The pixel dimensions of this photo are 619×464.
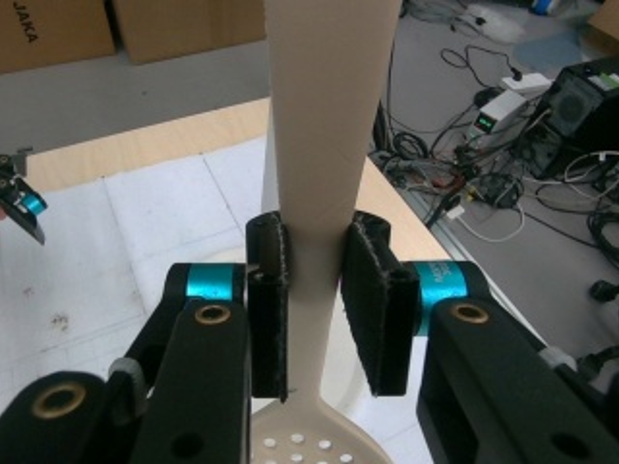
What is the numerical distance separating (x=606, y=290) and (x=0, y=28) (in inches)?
85.75

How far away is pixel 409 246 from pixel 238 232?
7.81 inches

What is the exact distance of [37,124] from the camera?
143.1cm

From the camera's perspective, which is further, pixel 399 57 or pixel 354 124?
pixel 399 57

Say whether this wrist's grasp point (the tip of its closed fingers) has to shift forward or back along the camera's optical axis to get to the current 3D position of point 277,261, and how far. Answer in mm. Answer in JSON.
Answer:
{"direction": "back", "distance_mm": 31}

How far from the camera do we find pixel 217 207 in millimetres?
492

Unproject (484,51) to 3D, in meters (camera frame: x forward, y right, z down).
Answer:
(2.077, 0.827, -0.863)

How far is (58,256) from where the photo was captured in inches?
16.83

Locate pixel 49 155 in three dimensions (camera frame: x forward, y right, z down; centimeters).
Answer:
(52.7, -34.6, -10.2)

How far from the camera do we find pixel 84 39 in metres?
1.61

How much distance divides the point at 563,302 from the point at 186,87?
4.933ft

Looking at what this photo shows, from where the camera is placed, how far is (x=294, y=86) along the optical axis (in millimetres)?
70

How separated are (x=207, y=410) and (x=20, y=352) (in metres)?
0.42

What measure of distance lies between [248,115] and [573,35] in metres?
2.32

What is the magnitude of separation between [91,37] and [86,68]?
0.408ft

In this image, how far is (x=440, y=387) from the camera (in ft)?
0.23

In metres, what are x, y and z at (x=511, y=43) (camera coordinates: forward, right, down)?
(2.143, 0.980, -0.923)

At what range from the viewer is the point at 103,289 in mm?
411

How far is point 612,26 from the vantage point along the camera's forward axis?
2089 millimetres

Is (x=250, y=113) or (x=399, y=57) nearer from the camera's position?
(x=250, y=113)

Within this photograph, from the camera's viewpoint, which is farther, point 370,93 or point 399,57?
point 399,57

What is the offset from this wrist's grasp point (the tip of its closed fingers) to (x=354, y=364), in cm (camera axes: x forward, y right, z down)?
(27.5, 4.2, 11.4)

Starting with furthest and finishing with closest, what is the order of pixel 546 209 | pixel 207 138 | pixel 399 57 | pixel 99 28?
pixel 399 57, pixel 99 28, pixel 546 209, pixel 207 138

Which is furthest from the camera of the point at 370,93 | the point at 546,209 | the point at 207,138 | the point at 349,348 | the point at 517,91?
the point at 517,91

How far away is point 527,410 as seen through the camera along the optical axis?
0.05m

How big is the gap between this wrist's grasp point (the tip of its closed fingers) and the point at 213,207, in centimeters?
39.6

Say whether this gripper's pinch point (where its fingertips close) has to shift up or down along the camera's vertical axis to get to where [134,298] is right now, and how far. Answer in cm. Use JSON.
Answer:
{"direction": "down", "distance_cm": 6.1}
